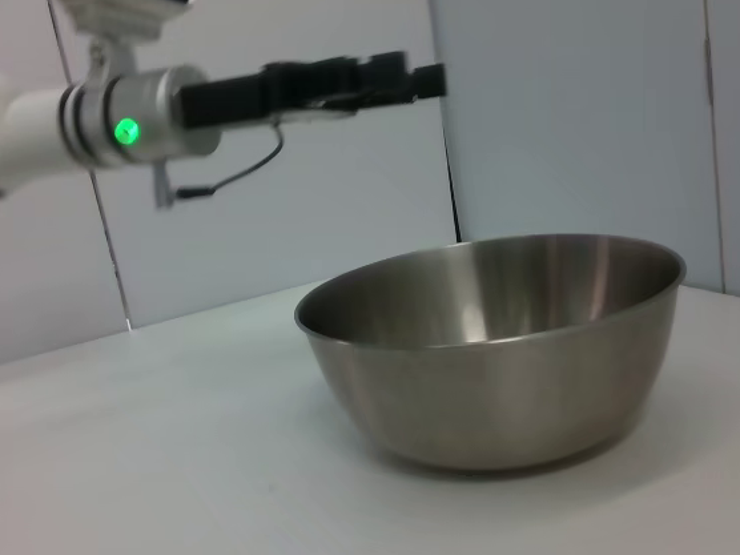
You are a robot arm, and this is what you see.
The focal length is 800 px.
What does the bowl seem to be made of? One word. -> Metal
distance camera the bowl located at (498, 346)
Answer in inches. -> 15.3
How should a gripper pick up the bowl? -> Pinch its rim from above.
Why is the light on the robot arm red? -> It's green, not red.
which one is more distant the spot at (133, 193) or the spot at (570, 269) -> spot at (133, 193)
